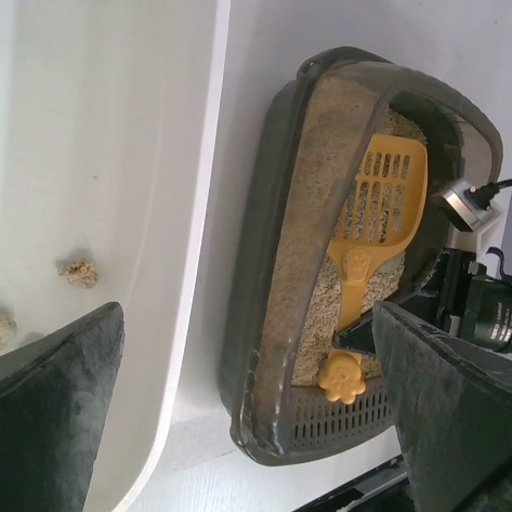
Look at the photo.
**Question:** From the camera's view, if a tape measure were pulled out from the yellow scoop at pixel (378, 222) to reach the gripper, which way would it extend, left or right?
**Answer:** Left.

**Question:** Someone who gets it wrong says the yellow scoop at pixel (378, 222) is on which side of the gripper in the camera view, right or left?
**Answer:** Left.

